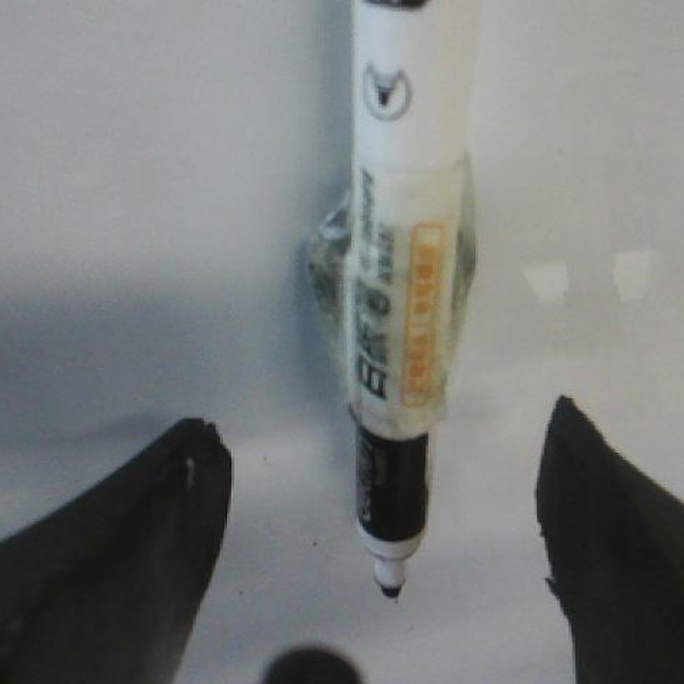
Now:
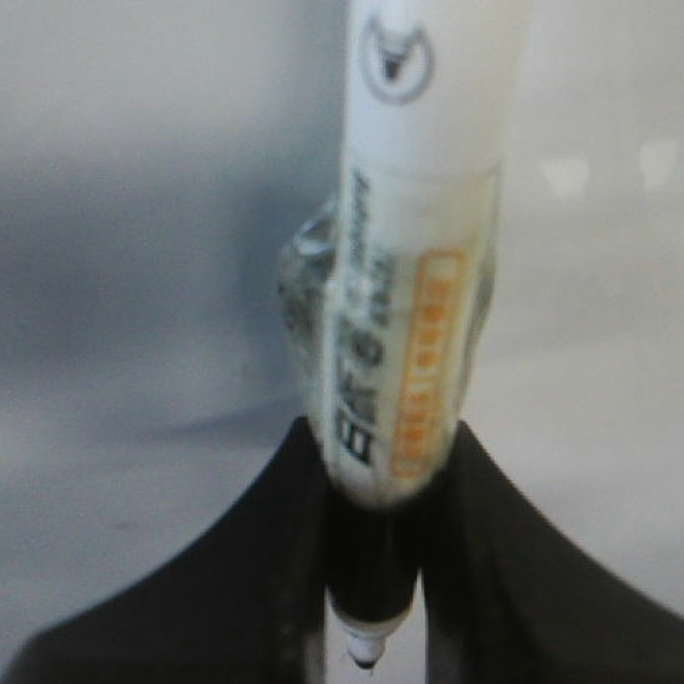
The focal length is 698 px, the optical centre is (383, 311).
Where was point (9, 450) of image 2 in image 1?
hidden
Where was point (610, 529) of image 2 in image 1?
hidden
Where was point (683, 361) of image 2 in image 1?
hidden
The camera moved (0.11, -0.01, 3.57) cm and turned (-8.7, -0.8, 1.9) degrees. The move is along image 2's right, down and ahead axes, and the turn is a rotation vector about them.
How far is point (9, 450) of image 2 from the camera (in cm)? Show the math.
Match in image 1: hidden, so can't triangulate
Estimated depth ≈ 14.1 cm
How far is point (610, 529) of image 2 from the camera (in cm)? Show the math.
Match in image 1: hidden, so can't triangulate
Estimated depth ≈ 20.7 cm
